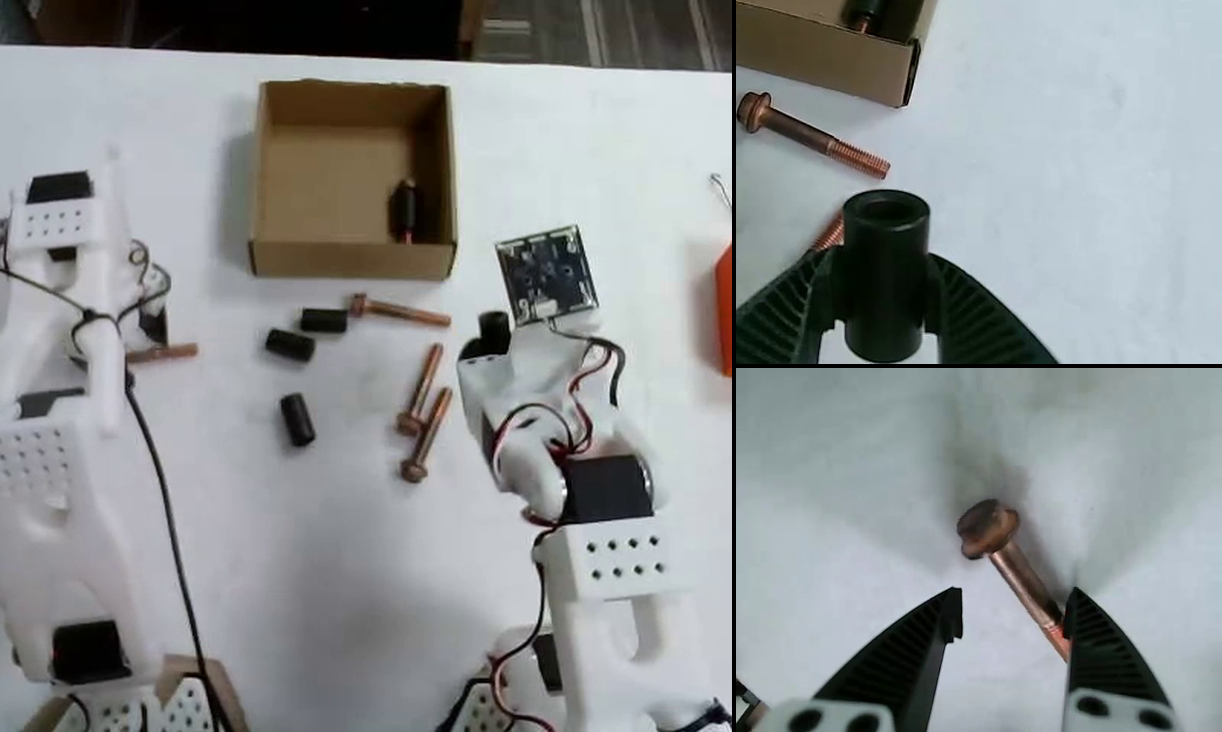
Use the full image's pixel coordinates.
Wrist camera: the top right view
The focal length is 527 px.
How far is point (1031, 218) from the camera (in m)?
0.250
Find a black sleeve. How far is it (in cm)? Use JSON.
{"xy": [890, 318], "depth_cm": 12.8}
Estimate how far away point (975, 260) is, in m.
0.241
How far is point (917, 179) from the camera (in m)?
0.253
